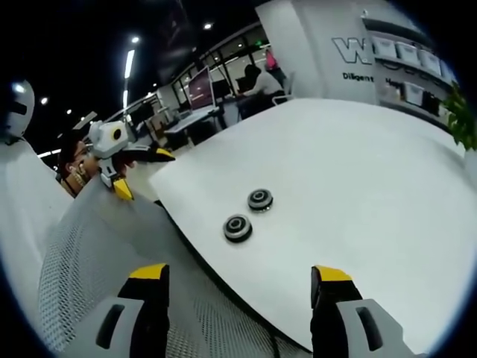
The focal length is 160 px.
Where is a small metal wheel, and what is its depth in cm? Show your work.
Location: (237, 227)
Edge pixels: (225, 234), (250, 222)
Span in the image = √((250 - 225)² + (234 - 222)²) = 28 px
Real span ≈ 4.0 cm
Distance = focal length · real span / span in the image = 160 · 4.0 / 28 = 22.9 cm
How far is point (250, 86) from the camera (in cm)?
199.2
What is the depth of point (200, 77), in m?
0.684
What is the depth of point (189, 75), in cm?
397.7
